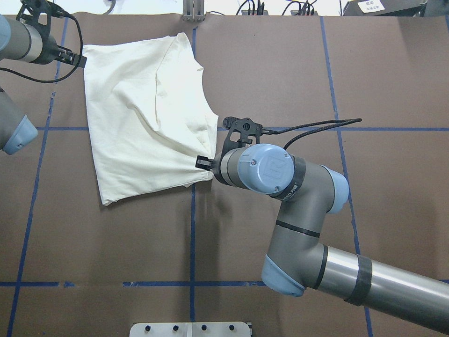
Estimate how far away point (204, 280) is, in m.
0.761
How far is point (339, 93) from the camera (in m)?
0.939
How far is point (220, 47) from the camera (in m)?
0.998
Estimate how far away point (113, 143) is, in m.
0.859
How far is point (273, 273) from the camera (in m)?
0.537
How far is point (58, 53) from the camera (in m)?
0.735
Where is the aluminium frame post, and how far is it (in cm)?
(192, 10), 99.0 cm
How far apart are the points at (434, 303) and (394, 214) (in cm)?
37.7
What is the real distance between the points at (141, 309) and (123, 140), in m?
0.413
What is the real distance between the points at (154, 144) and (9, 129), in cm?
34.0
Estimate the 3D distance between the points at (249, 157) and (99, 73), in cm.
61.8
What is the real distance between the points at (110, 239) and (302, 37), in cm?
82.2
